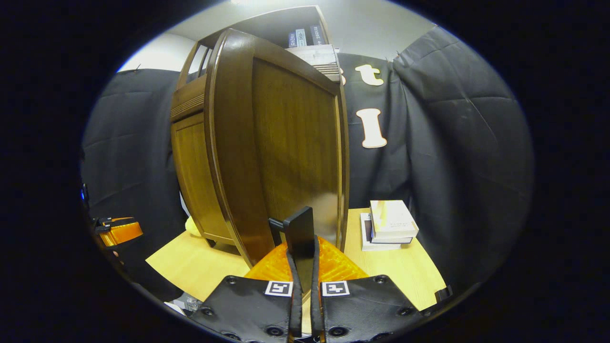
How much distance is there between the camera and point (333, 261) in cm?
9.4

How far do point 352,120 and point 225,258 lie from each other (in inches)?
47.18

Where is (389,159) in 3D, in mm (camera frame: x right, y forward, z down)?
(599, 981, -125)

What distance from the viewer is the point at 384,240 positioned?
1.566ft

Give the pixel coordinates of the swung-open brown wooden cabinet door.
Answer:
[285,143]

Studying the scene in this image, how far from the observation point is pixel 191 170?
408mm

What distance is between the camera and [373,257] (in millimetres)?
464

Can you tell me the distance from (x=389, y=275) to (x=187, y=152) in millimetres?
818

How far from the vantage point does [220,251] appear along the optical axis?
0.538 metres

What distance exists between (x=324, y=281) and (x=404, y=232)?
533 mm

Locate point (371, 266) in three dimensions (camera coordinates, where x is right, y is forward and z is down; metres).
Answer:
(0.237, 0.419, 0.371)

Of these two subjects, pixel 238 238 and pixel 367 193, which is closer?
pixel 238 238

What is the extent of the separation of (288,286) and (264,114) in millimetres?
165

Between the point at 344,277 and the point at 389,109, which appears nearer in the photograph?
the point at 344,277

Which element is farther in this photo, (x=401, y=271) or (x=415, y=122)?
(x=415, y=122)

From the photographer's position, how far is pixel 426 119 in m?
0.694

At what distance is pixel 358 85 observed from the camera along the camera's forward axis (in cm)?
93.3

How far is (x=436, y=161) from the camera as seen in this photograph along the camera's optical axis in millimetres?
679
